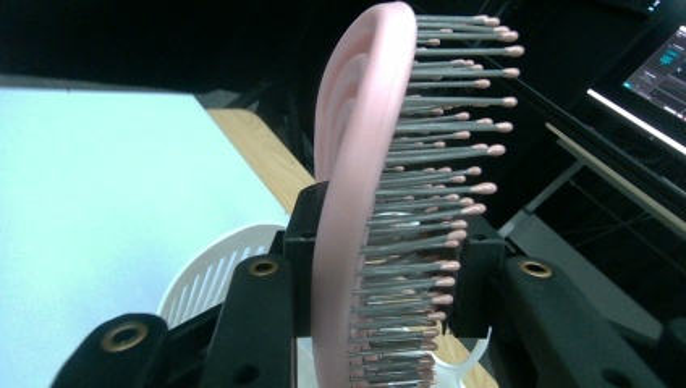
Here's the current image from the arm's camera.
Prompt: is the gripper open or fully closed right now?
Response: It's partly open, with its jaws on either side of a pink item.

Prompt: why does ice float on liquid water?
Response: Ice floats because it's less dense than liquid water.

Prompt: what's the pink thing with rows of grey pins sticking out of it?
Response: It's a hairbrush.

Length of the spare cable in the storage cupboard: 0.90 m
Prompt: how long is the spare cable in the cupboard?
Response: The spare cable is 0.90 m long.

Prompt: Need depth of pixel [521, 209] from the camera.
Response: 1482 mm or so.

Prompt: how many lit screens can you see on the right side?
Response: Just one

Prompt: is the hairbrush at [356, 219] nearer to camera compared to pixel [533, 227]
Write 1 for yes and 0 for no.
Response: 1

